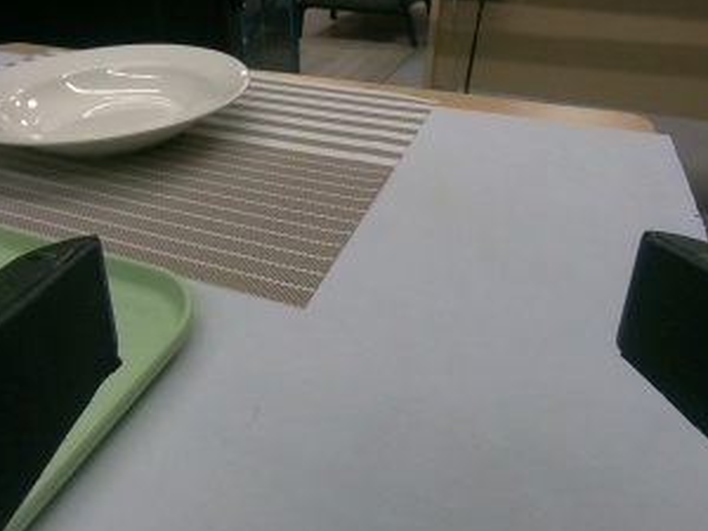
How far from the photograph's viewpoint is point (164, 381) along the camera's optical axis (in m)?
0.201

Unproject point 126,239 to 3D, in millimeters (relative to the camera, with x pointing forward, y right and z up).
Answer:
(276, -125, 14)

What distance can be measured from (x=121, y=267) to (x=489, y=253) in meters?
0.185

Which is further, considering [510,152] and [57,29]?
[57,29]

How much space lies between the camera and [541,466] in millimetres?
176

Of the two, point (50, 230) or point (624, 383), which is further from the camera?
point (50, 230)

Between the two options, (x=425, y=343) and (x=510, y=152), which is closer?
(x=425, y=343)

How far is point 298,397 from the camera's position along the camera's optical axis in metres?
0.196

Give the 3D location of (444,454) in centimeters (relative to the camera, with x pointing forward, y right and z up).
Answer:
(17.9, 3.1, -6.5)

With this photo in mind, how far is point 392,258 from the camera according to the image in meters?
0.268

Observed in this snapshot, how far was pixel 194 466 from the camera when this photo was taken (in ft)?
0.564

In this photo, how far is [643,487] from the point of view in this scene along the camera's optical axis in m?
0.170

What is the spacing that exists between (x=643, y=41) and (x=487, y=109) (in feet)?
3.726

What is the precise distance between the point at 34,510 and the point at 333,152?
11.01 inches

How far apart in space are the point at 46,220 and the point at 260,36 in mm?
1745

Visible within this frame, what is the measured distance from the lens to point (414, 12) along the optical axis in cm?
343.8

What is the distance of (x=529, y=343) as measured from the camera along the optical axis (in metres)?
0.222

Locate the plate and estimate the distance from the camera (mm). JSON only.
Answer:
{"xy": [97, 90], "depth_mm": 426}
